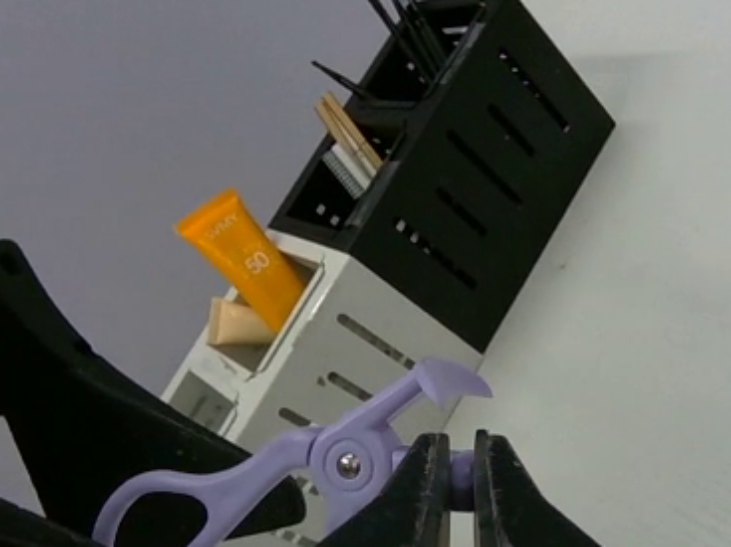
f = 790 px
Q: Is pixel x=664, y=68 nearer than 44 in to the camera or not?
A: yes
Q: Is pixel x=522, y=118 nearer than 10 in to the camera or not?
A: no
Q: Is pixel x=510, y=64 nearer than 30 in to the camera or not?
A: yes
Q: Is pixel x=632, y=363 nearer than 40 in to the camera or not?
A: yes
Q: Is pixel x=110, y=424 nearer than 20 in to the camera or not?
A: yes
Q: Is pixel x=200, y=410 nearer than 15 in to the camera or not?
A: no
